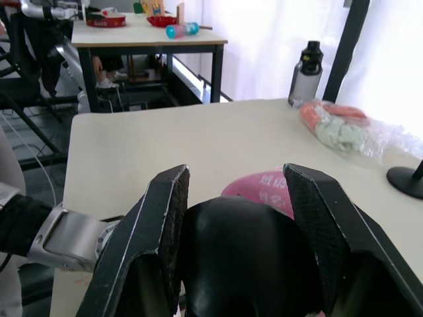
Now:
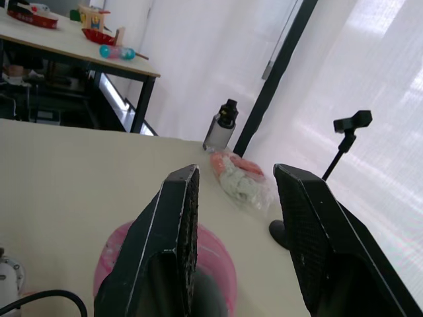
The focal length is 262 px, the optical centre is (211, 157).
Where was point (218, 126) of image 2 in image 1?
[302, 75]
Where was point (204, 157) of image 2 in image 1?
[292, 113]
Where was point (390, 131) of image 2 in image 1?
out of view
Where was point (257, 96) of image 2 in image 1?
[342, 30]
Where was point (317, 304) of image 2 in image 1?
on the gripper
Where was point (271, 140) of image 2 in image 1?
[370, 77]
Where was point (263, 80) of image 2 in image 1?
[346, 8]
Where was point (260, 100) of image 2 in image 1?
[348, 33]
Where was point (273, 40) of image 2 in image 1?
out of view
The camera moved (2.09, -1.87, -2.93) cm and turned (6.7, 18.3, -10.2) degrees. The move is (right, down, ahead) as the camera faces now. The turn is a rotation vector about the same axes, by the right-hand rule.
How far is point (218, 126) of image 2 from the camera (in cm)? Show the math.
Match in image 1: (302, 75)
Lens distortion: small
With the camera's turn undone = (302, 75) rotated by (-6.7, -18.3, 10.2) degrees = (223, 120)
Disparity in y = 120 - 126 = -6 px, too small to triangulate
Depth by eye: about 88.0 cm
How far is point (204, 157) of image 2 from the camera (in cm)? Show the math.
Match in image 1: (292, 113)
Lens distortion: small
With the camera's turn undone = (292, 113) rotated by (-6.7, -18.3, 10.2) degrees = (209, 152)
Disparity in x = 209 - 204 = 5 px, too small to triangulate
Depth by eye: about 88.9 cm
